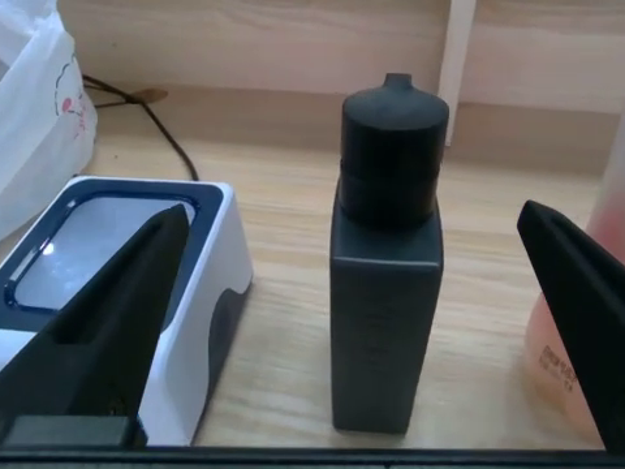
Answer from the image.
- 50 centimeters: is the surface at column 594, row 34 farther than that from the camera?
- No
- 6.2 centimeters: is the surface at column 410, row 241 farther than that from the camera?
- Yes
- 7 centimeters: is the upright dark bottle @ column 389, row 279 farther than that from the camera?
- Yes
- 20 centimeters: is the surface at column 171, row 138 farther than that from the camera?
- Yes
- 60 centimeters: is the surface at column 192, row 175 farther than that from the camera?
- No
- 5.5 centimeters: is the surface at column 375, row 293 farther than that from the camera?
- Yes
